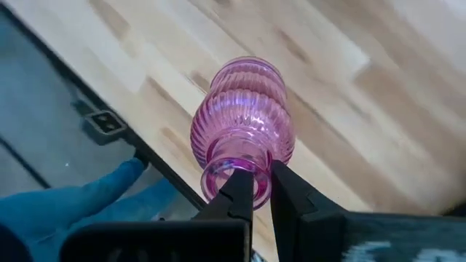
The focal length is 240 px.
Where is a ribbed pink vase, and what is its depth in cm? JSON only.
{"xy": [244, 125], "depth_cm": 12.2}
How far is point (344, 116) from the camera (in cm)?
30.5
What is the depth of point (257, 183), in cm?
10.1
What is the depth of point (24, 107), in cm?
164.4
